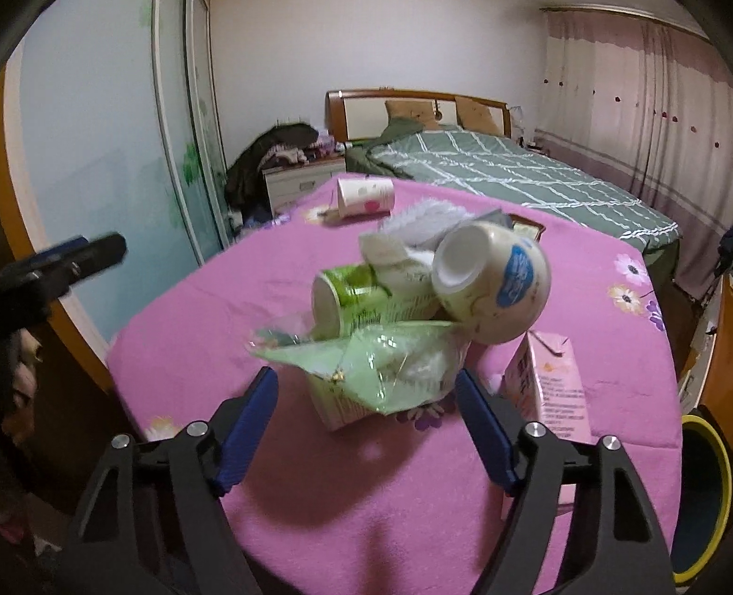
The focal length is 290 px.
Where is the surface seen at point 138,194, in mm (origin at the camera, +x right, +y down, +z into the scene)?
(-548, -248, 498)

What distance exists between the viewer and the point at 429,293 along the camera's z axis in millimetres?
217

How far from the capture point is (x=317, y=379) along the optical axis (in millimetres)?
159

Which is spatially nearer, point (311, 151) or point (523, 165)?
point (523, 165)

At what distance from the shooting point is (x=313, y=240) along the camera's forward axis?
15.50 inches

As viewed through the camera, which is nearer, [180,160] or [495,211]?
[495,211]

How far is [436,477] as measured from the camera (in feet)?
0.496

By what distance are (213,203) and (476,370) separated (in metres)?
1.662

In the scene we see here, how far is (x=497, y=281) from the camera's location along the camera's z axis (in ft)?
0.543

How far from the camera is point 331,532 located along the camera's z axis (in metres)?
0.125

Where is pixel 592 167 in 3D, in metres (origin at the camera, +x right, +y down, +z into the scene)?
(2.367, -1.359, 2.089)

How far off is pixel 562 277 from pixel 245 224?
6.643 ft

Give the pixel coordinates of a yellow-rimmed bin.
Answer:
(701, 498)

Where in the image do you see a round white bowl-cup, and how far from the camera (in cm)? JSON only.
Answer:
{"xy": [495, 292], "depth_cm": 16.7}

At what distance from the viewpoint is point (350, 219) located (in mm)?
440

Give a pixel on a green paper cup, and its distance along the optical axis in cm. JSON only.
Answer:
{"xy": [343, 296], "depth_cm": 19.1}

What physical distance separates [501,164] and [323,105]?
143.9 cm

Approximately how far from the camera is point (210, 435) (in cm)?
6.6

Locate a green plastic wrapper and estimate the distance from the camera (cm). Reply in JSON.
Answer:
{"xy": [382, 367], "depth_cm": 13.4}

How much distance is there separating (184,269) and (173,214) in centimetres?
18.0

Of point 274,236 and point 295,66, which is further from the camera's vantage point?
point 295,66

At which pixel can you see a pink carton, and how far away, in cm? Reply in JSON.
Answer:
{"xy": [556, 390], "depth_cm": 13.8}
